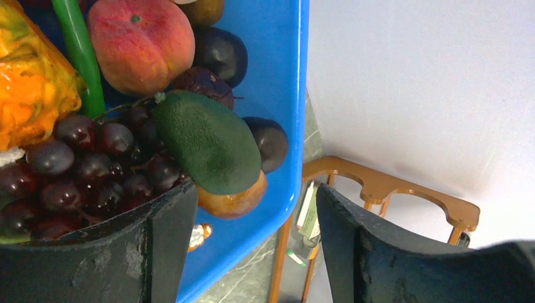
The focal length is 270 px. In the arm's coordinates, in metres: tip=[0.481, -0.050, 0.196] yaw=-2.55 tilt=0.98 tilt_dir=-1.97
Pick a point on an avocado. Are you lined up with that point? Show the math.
Avocado: pixel (211, 145)
Where the gripper would land if it went straight down: (210, 165)
Error right in the picture ≈ 0.003 m
Error up in the picture ≈ 0.013 m
Picture right, in the arm's axes = (cos(yaw), sin(yaw)) = (cos(-2.55), sin(-2.55)) = (-0.830, -0.558)
Picture up, in the arm's axes = (-sin(yaw), cos(yaw)) = (0.558, -0.830)
Move = error right * picture right + error up * picture up = 0.003 * (-0.830, -0.558) + 0.013 * (0.558, -0.830) = (0.005, -0.012) m
Target = tip + move = (0.481, -0.050) + (0.005, -0.012) = (0.486, -0.062) m
Distance to move = sqrt(0.005^2 + (-0.012)^2) = 0.013 m
Lined up (within 0.02 m)? 0.013 < 0.02, so yes
